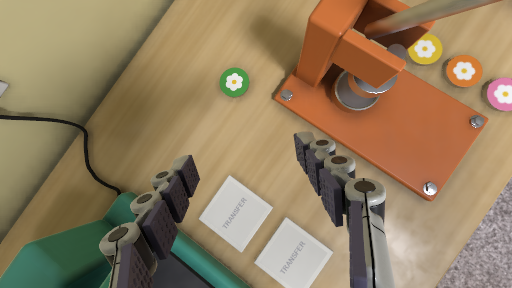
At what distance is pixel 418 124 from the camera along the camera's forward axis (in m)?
0.341

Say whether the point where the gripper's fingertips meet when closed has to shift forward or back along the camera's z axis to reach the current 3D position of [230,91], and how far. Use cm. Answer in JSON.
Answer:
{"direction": "forward", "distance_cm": 23.6}

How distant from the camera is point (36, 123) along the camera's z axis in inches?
13.93

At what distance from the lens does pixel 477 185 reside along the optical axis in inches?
13.40

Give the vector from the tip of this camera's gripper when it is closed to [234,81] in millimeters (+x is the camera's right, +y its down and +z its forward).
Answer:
(-31, -128, 237)

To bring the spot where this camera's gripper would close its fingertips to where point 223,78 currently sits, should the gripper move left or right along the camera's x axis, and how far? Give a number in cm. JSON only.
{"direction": "left", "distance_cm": 5.1}

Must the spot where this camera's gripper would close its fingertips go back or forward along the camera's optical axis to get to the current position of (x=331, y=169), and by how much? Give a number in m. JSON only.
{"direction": "back", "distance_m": 0.044}

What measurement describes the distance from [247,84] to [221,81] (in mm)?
48

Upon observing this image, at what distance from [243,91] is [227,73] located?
1.78 inches

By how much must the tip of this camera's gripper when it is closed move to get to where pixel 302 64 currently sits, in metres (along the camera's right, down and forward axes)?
(0.074, -0.130, 0.161)

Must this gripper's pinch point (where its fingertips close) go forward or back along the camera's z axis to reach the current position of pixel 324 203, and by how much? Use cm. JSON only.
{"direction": "back", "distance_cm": 3.8}

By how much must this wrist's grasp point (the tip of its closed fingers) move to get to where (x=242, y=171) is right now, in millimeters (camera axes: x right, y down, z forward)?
(-17, 33, 230)

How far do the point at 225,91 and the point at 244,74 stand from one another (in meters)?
0.046

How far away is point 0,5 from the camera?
0.245 m

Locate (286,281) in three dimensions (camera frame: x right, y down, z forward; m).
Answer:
(0.050, 0.226, 0.352)

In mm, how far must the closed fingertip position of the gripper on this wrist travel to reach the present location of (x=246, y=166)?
232

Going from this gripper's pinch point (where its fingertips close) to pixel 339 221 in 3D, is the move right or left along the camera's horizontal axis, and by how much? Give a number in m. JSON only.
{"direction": "right", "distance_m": 0.045}

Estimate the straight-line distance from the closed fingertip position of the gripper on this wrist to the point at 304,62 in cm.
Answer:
21.3

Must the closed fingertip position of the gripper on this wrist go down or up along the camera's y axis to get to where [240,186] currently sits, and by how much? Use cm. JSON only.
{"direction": "down", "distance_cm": 5.8}

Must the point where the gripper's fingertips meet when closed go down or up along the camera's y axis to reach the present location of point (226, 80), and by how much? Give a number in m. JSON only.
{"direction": "up", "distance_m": 0.130}
